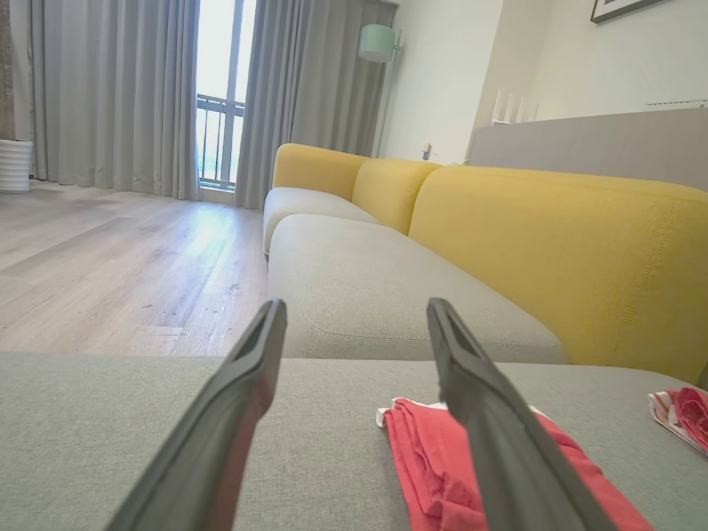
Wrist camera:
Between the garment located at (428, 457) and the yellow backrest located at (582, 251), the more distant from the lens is the yellow backrest.
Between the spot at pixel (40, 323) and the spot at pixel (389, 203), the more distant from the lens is the spot at pixel (389, 203).
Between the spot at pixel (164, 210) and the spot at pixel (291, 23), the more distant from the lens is the spot at pixel (291, 23).
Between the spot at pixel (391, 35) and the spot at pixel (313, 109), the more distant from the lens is the spot at pixel (313, 109).
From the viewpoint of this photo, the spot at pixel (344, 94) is 3.44 m away.
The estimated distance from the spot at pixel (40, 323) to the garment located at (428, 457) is 1.24 m.
